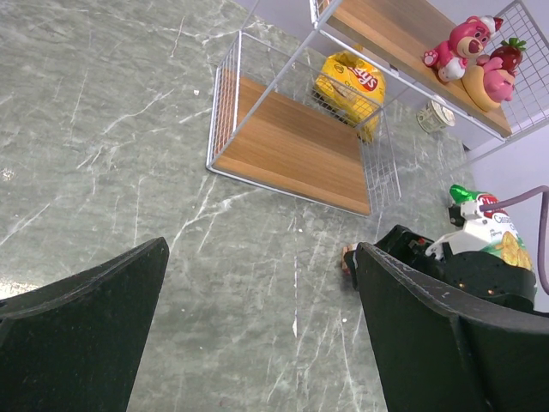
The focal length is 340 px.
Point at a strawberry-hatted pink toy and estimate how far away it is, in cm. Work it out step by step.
Location: (469, 38)
Endpoints: (452, 30), (478, 56)
Size in pixels = √((478 - 452)² + (56 - 30)²) = 37 px
Physical size ≈ 3.6 cm
Distance from the camera = focal length · physical size / size in pixels = 340 · 3.6 / 37 = 33.1 cm
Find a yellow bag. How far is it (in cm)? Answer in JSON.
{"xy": [353, 72], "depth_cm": 71.5}
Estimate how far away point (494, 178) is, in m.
0.910
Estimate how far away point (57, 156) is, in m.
0.359
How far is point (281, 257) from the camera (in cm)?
46.3
